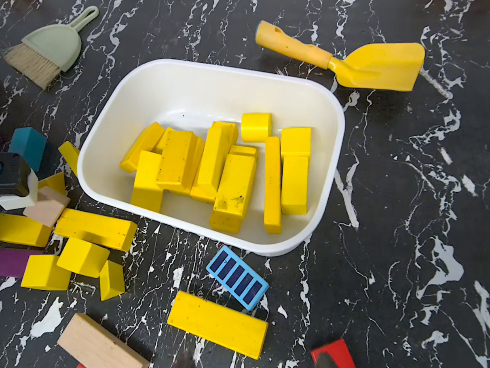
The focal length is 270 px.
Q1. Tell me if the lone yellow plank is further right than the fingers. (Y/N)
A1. N.

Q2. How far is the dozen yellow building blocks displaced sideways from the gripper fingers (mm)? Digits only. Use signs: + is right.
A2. -31

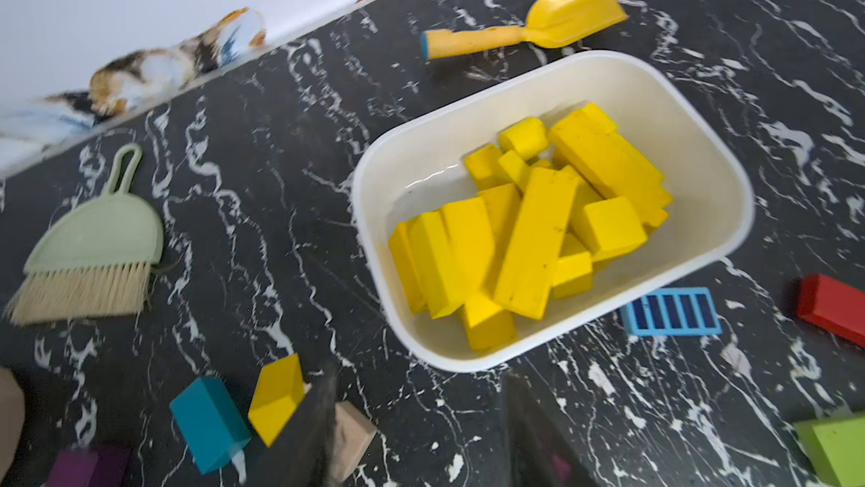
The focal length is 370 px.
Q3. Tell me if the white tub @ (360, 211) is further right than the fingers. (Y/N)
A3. N.

